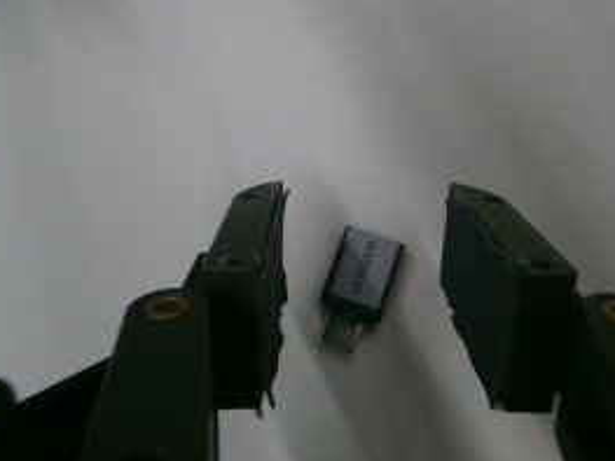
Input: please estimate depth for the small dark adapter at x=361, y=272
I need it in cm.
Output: 11 centimeters
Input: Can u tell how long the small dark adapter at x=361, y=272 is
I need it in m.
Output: 0.03 meters
